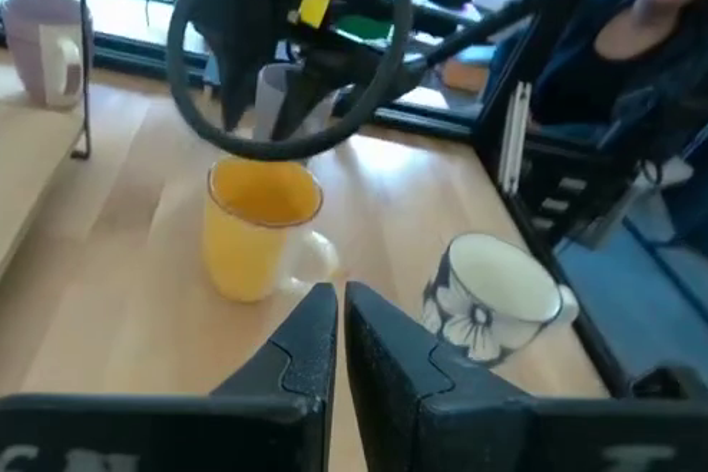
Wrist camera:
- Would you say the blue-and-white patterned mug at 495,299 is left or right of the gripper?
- right
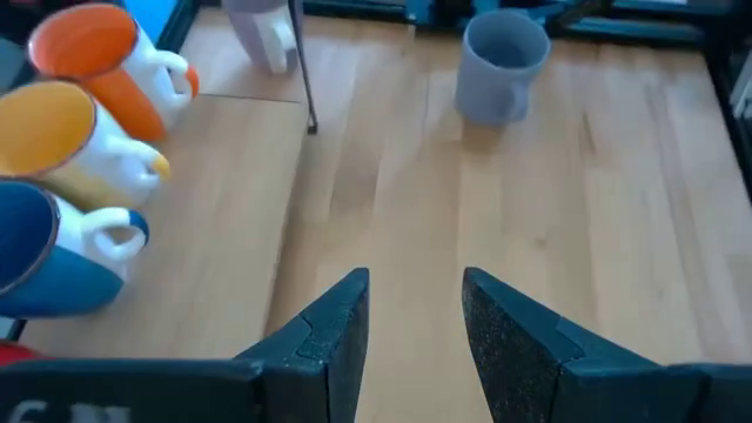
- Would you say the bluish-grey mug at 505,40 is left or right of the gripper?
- right
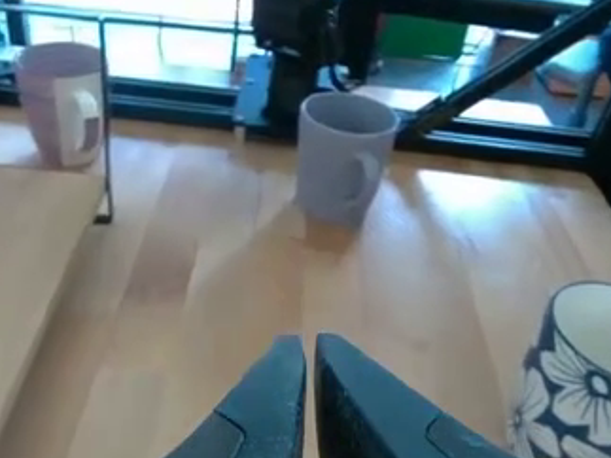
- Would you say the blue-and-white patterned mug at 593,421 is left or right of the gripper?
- right
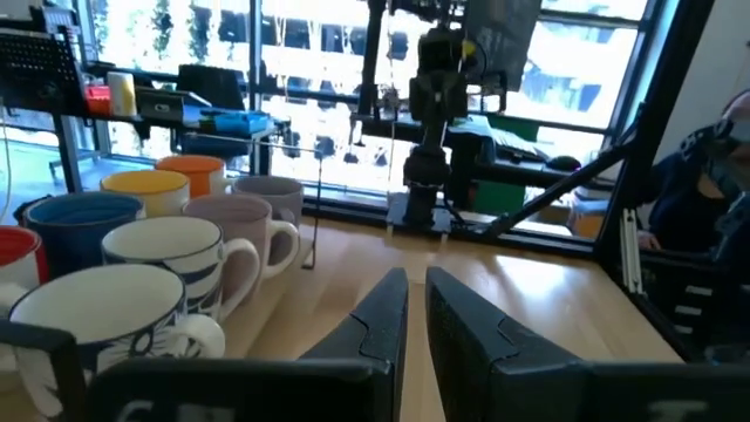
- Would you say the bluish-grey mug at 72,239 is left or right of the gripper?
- left
